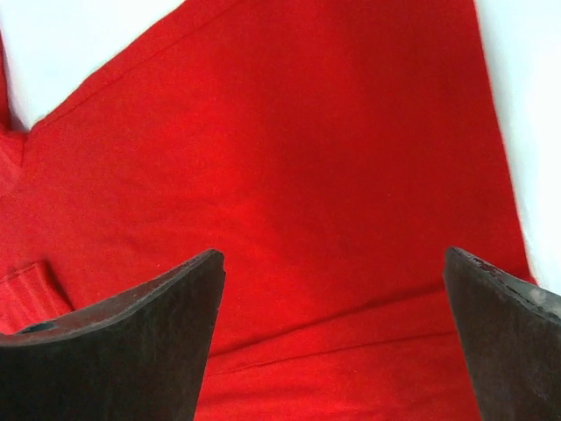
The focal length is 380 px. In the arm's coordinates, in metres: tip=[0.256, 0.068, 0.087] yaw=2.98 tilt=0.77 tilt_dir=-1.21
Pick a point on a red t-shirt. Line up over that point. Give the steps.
Red t-shirt: pixel (278, 138)
Going straight down, the gripper lands at: (389, 215)
Offset right in the picture ≈ -0.071 m
Offset up in the picture ≈ 0.041 m
Picture right, in the arm's axes = (cos(yaw), sin(yaw)) = (cos(2.98), sin(2.98)) = (-0.987, 0.161)
Picture up, in the arm's axes = (-sin(yaw), cos(yaw)) = (-0.161, -0.987)
Move = offset right * picture right + offset up * picture up = -0.071 * (-0.987, 0.161) + 0.041 * (-0.161, -0.987) = (0.063, -0.052) m
Target = tip + move = (0.256, 0.068) + (0.063, -0.052) = (0.319, 0.016) m
Length of the move = sqrt(0.063^2 + (-0.052)^2) = 0.082 m
Already lined up (within 0.02 m)? 0.082 >= 0.02, so no
